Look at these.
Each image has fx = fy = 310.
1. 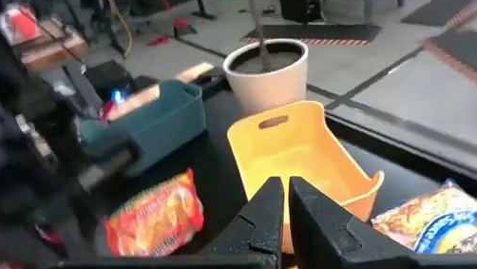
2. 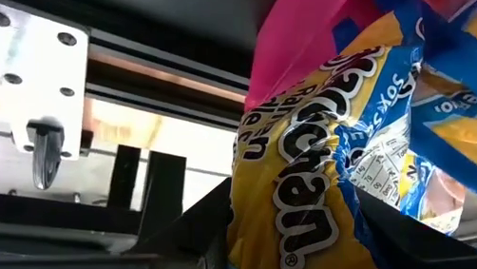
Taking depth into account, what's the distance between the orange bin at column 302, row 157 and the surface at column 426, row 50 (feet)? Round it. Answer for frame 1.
Approximately 8 ft.
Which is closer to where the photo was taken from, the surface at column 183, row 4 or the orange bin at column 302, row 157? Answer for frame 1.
The orange bin at column 302, row 157.
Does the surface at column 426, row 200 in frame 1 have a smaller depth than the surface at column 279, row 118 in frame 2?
Nope.
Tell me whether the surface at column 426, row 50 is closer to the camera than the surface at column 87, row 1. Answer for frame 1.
Yep.
